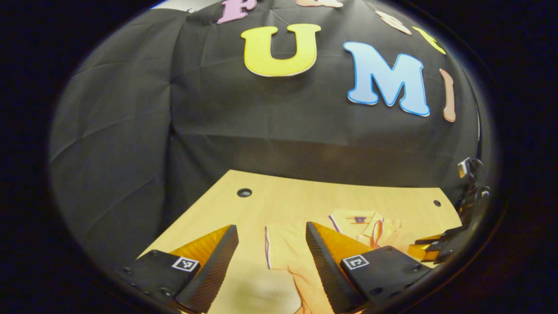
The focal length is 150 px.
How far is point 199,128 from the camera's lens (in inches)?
27.34

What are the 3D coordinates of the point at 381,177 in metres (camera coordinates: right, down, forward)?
(0.468, 0.103, 0.561)

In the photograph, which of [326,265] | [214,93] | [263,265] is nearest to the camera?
[326,265]

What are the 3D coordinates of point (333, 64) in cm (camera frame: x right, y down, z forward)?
(22.0, -41.4, 46.0)

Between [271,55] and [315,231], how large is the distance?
693 millimetres

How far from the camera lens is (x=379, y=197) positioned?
500mm

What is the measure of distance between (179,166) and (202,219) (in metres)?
0.561

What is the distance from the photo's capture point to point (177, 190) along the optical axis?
802mm

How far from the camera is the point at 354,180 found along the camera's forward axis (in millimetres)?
601

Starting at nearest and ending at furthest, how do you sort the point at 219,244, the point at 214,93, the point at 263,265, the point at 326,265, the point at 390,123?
1. the point at 326,265
2. the point at 219,244
3. the point at 263,265
4. the point at 390,123
5. the point at 214,93

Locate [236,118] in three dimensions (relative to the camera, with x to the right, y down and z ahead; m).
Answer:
(-0.190, -0.198, 0.632)

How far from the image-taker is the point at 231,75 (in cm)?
56.6

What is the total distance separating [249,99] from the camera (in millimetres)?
590

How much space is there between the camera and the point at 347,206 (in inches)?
18.73

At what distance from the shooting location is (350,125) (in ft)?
1.728

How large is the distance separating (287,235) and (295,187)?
0.262 meters

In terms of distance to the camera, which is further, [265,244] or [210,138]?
[210,138]

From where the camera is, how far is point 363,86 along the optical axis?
1.488 feet

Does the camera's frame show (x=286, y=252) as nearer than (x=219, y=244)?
No

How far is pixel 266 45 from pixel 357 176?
2.525 ft

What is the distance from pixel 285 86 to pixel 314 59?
18.7 centimetres

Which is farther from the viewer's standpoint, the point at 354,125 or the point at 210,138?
the point at 210,138

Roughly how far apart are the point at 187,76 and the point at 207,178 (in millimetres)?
690
